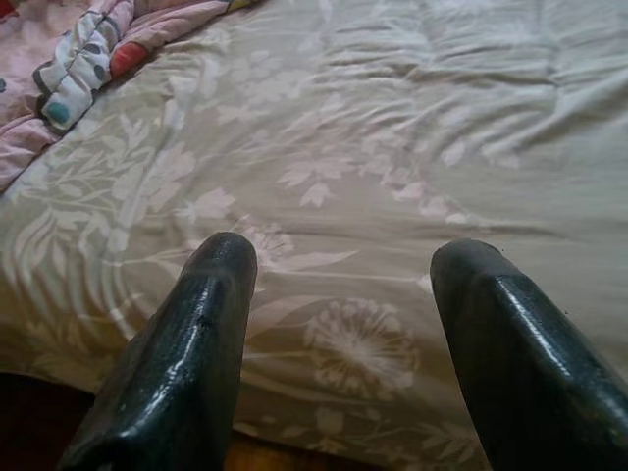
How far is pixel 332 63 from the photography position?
1.695 ft

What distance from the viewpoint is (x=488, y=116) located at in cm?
39.8

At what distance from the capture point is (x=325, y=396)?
32.2 cm

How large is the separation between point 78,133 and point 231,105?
220 millimetres

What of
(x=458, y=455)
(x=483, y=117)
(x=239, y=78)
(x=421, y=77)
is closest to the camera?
(x=458, y=455)

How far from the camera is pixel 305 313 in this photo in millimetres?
320

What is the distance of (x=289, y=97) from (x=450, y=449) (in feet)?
1.359

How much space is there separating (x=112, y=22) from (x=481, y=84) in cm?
56.2

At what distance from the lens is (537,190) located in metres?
0.332

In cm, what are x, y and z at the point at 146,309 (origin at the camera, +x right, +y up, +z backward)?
(-15.0, -6.9, -36.0)

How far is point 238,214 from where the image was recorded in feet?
1.286

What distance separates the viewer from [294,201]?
0.386 meters

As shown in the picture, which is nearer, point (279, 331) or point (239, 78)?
point (279, 331)

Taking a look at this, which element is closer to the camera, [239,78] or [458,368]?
[458,368]

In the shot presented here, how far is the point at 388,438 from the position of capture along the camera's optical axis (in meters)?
0.349

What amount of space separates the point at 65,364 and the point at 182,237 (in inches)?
8.36

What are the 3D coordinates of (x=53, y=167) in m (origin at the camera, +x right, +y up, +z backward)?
(-0.328, 0.085, -0.502)

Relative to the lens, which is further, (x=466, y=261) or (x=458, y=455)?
(x=458, y=455)

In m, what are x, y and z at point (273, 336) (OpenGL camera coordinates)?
(-0.031, -0.084, -0.324)

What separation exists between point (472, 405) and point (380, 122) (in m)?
0.382

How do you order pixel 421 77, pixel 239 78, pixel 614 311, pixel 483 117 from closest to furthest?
pixel 614 311, pixel 483 117, pixel 421 77, pixel 239 78

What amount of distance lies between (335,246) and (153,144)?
0.939ft

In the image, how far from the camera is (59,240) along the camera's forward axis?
42.0 centimetres
